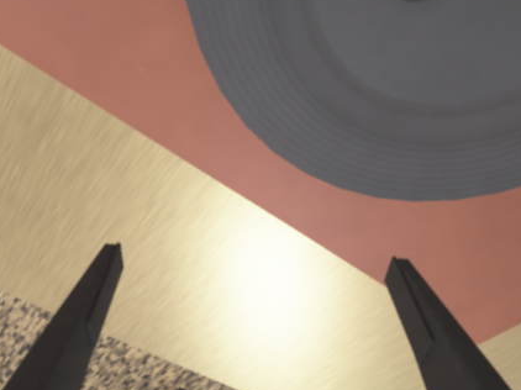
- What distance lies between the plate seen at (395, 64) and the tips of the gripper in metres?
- Measured at the fingertips, my distance to the plate seen at (395, 64) is 0.100 m.
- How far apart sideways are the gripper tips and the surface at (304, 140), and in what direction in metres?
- The side-to-side move that centers the gripper on the surface at (304, 140) is 0.023 m right.
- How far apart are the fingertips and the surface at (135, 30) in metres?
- The separation between the fingertips and the surface at (135, 30) measures 0.105 m.
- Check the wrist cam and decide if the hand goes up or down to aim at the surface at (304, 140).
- In image space, the end effector points at the surface at (304, 140) after moving up.
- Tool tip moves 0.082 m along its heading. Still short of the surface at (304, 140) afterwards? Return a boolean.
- False
